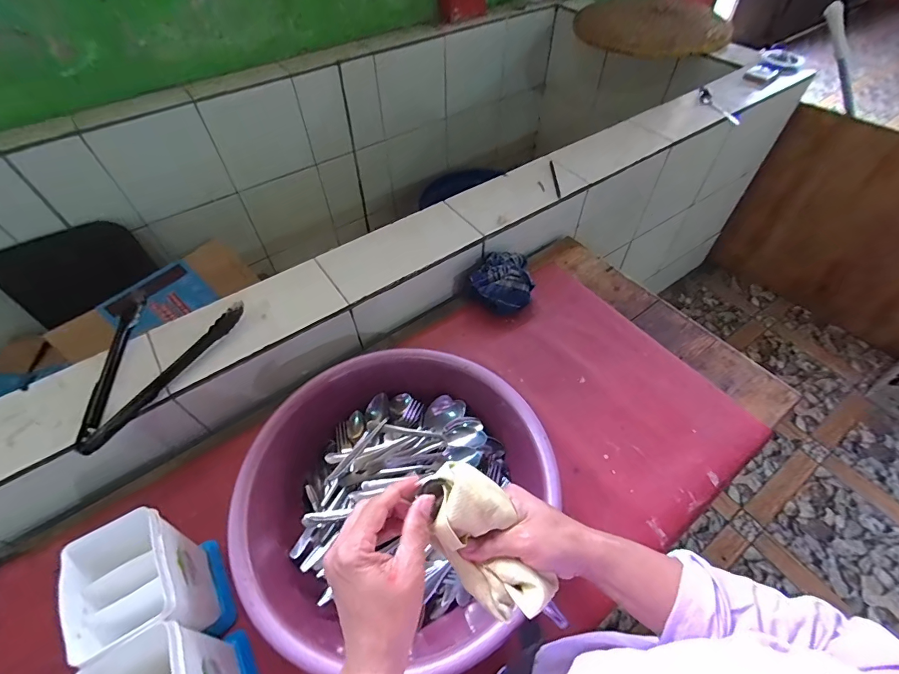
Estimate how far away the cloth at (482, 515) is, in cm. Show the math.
Edge pixels: (437, 470), (538, 615)
True size ≈ 13.7 cm
Apparent size = sqrt((538 - 437)^2 + (615 - 470)^2) = 177 px
Focal length ≈ 410 px
Distance from the camera = focal length * true size / apparent size = 410 * 13.7 / 177 = 31.7 cm
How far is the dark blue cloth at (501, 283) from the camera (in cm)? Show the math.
Edge pixels: (468, 284), (534, 285)
True size ≈ 13.3 cm
Apparent size = sqrt((534 - 468)^2 + (285 - 284)^2) = 66 px
Distance from the camera = focal length * true size / apparent size = 410 * 13.3 / 66 = 82.6 cm
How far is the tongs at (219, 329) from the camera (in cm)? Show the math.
Edge pixels: (77, 452), (241, 301)
True size ≈ 35.7 cm
Apparent size = sqrt((241 - 77)^2 + (452 - 301)^2) = 223 px
Distance from the camera = focal length * true size / apparent size = 410 * 35.7 / 223 = 65.6 cm
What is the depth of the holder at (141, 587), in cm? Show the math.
Edge pixels: (58, 609), (211, 564)
True size ≈ 18.7 cm
Apparent size = sqrt((211 - 58)^2 + (609 - 564)^2) = 159 px
Distance from the camera = focal length * true size / apparent size = 410 * 18.7 / 159 = 48.2 cm
